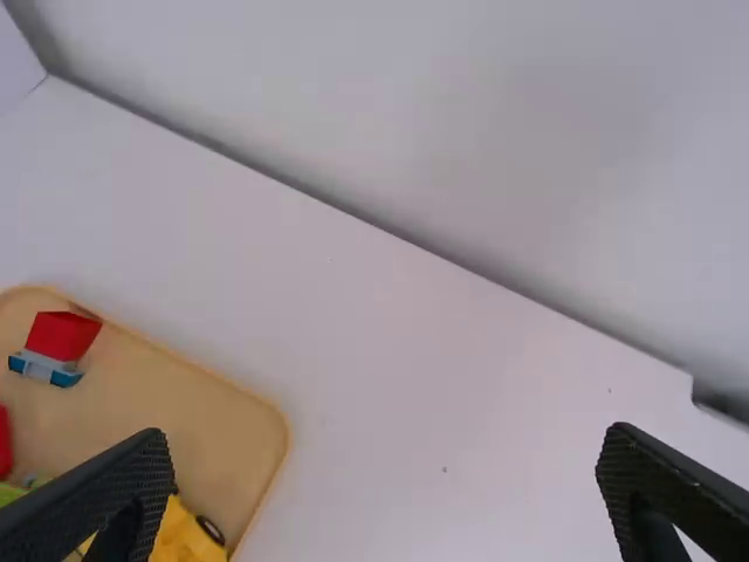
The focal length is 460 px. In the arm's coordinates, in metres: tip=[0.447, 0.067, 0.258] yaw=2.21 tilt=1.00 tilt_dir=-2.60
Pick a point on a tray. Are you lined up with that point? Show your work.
Tray: pixel (177, 404)
Spot straight below the gripper: (328, 527)
Offset right in the picture ≈ -0.125 m
Offset up in the picture ≈ 0.084 m
Picture right, in the arm's axes = (cos(yaw), sin(yaw)) = (cos(2.21), sin(2.21)) = (-0.597, 0.803)
Picture up, in the arm's axes = (-sin(yaw), cos(yaw)) = (-0.803, -0.597)
Move = offset right × picture right + offset up × picture up = -0.125 × (-0.597, 0.803) + 0.084 × (-0.803, -0.597) = (0.007, -0.151) m
Target = tip + move = (0.447, 0.067) + (0.007, -0.151) = (0.454, -0.084) m
Distance to move = √(0.007² + (-0.151)²) = 0.151 m
Lined up (within 0.02 m)? 0.151 ≥ 0.02, so no
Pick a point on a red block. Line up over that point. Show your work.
Red block: pixel (64, 335)
Spot straight below the gripper: (328, 527)
Offset right in the picture ≈ -0.209 m
Offset up in the picture ≈ 0.124 m
Picture right, in the arm's axes = (cos(yaw), sin(yaw)) = (cos(2.21), sin(2.21)) = (-0.597, 0.803)
Picture up, in the arm's axes = (-sin(yaw), cos(yaw)) = (-0.803, -0.597)
Move = offset right × picture right + offset up × picture up = -0.209 × (-0.597, 0.803) + 0.124 × (-0.803, -0.597) = (0.025, -0.242) m
Target = tip + move = (0.447, 0.067) + (0.025, -0.242) = (0.472, -0.175) m
Distance to move = √(0.025² + (-0.242)²) = 0.243 m
Lined up before the move (within 0.02 m)? 0.243 ≥ 0.02, so no
